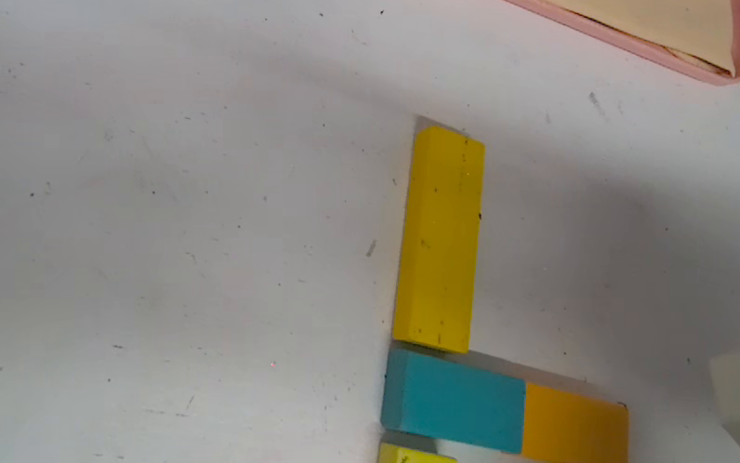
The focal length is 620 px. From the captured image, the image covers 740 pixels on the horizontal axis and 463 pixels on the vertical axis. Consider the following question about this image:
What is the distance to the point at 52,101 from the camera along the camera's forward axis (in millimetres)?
214

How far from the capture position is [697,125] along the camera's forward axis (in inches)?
15.71

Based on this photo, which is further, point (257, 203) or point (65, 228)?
point (257, 203)

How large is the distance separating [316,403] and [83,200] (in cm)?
11.5

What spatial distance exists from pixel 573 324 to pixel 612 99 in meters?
0.12

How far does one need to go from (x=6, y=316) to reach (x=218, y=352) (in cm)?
7.5

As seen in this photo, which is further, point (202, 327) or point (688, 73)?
point (688, 73)

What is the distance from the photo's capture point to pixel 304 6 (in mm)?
276

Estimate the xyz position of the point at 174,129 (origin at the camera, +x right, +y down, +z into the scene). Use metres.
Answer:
(-0.078, -0.038, 0.236)

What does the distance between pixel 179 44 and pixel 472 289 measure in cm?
15.5

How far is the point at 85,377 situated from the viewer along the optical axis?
0.20 metres

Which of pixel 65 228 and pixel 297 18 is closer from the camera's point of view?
pixel 65 228

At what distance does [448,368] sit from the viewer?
26.3 cm

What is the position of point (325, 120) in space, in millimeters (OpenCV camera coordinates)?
(-21, -45, 271)

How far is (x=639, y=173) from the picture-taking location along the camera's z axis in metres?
0.37

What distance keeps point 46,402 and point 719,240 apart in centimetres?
36.1

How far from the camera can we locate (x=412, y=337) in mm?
259

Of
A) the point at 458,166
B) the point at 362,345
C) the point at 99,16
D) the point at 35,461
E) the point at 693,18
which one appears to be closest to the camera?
the point at 35,461

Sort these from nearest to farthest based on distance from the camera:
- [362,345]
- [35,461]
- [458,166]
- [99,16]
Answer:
[35,461]
[99,16]
[362,345]
[458,166]

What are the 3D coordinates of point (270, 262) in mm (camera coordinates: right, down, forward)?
(-41, 11, 247)

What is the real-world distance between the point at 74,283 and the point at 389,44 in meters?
0.17

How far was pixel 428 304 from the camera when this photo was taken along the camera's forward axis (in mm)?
265

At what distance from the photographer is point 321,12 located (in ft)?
0.92
